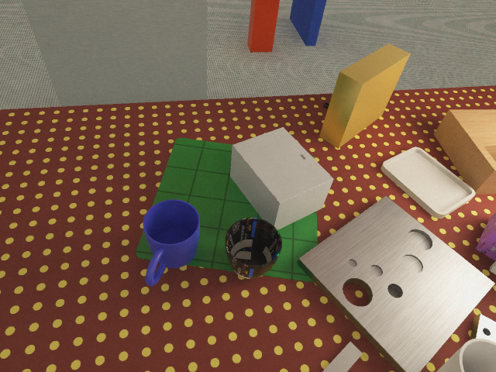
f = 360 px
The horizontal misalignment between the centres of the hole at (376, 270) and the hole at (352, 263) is 3 centimeters.
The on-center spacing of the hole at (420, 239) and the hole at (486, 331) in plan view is 15 centimeters.
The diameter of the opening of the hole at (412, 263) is 3 centimeters.
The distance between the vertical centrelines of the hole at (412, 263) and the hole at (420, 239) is 5 centimeters.
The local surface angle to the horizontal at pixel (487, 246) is 90 degrees.
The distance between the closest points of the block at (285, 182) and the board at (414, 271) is 5 centimeters.
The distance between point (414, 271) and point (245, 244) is 25 centimeters.
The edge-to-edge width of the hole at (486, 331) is 1 centimeter.
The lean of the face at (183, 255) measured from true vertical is 4 degrees.
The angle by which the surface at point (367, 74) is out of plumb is 90 degrees.
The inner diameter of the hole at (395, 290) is 2 centimeters.
